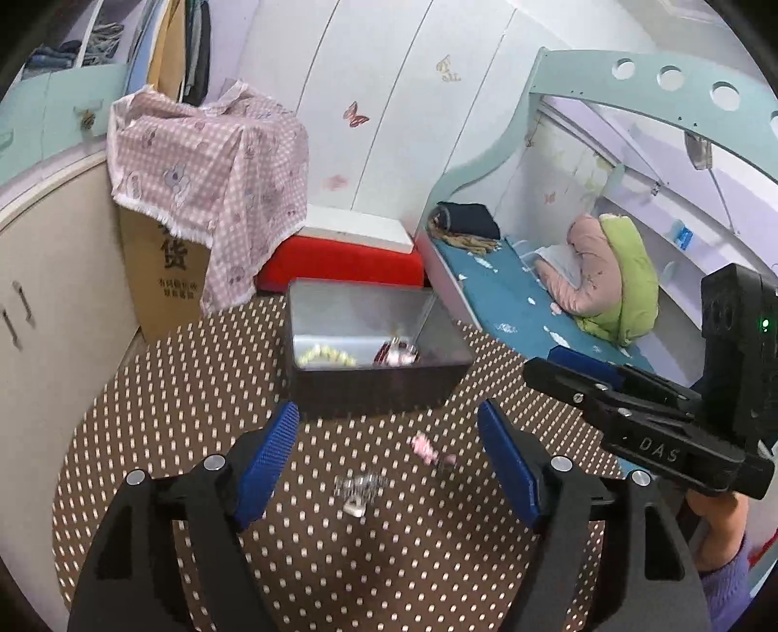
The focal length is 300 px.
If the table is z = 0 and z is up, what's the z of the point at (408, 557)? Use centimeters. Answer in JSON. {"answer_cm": 0.0}
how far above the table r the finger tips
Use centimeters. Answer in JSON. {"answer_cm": 10.7}
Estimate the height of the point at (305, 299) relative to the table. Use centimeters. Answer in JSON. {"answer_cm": 5.1}
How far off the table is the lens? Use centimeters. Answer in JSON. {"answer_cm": 21.3}
